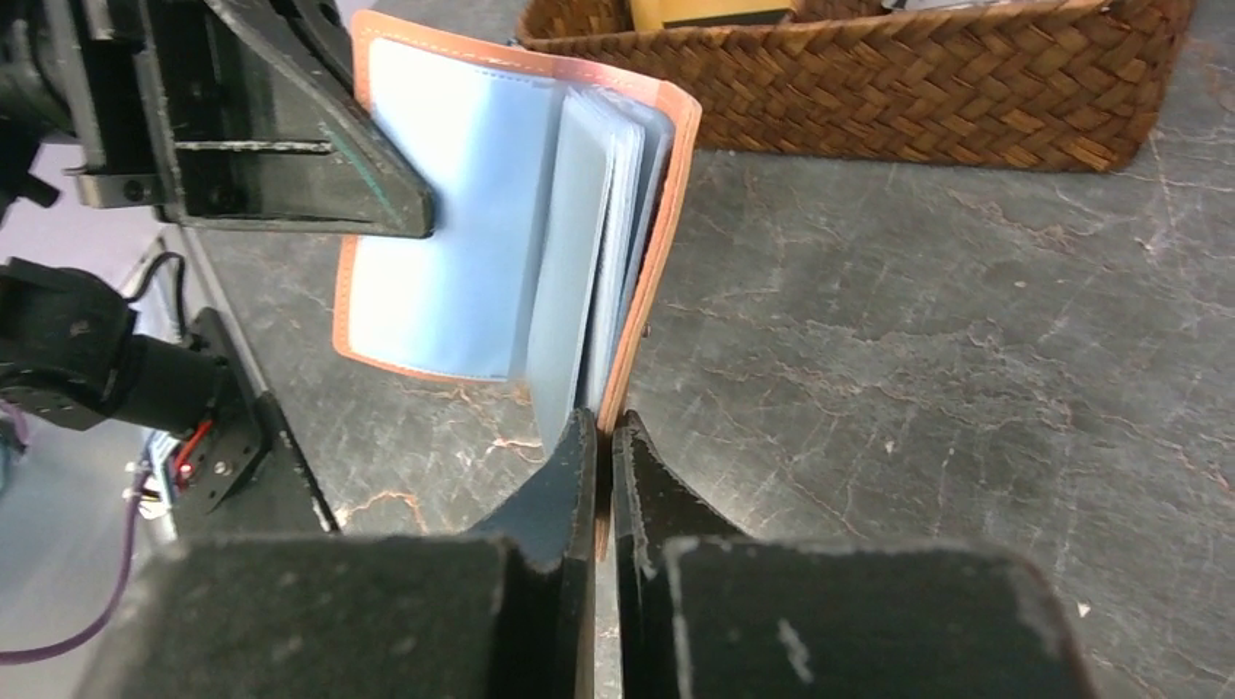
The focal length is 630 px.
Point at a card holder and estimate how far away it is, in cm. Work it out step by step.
Location: (546, 139)
Edge pixels: (455, 380), (531, 52)
Apparent size = √((531 − 455)² + (380 − 52)²) = 337 px
Actual size ≈ 9.7 cm
Depth = focal length × actual size / apparent size = 630 × 9.7 / 337 = 18.1 cm
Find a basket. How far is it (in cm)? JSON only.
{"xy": [1023, 83], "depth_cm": 20.3}
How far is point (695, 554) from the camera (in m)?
0.033
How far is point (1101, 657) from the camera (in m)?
0.181
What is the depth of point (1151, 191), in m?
0.216
